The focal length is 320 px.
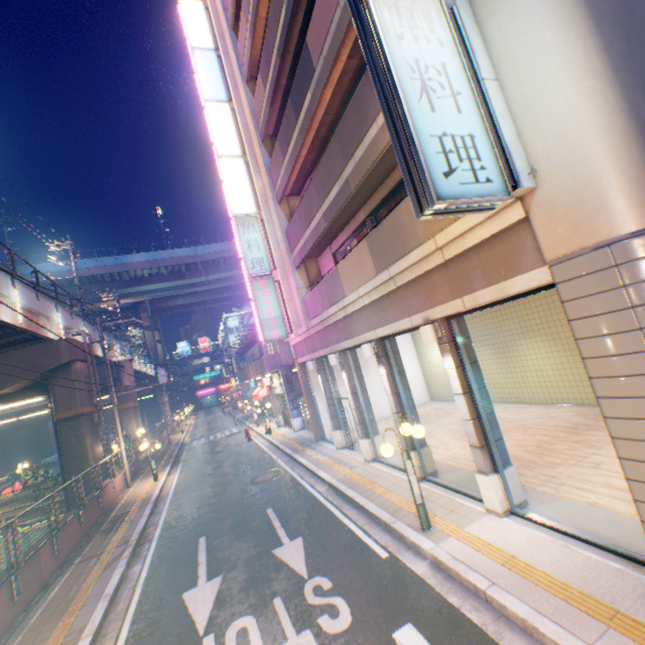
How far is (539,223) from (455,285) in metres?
1.97

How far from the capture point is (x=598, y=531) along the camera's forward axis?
5.49 m

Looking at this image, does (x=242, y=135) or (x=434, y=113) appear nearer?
(x=434, y=113)

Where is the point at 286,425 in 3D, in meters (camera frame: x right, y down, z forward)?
(-2.71, 7.83, 24.45)

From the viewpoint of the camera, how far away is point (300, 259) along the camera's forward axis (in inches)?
531

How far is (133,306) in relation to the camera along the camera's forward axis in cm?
6325

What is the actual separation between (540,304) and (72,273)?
55264mm

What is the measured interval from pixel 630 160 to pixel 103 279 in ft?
192

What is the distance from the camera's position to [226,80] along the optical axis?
18.9m

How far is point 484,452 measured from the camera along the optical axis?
680 cm

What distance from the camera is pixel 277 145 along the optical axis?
13266mm

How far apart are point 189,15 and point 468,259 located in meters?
23.3

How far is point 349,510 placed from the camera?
9.03m

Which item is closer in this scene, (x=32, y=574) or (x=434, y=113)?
(x=434, y=113)

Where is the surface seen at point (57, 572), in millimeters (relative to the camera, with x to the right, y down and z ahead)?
(-7806, 7389, 9516)

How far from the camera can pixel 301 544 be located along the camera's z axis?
314 inches

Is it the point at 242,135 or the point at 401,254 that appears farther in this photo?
the point at 242,135

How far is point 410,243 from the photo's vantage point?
7.09m

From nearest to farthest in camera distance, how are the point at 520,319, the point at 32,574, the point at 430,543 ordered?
the point at 430,543 < the point at 32,574 < the point at 520,319

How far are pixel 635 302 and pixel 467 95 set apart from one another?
3493 mm

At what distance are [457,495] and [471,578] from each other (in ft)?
9.30

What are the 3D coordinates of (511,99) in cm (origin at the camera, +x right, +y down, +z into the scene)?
(276, -326, 471)

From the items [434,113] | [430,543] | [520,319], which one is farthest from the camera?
[520,319]
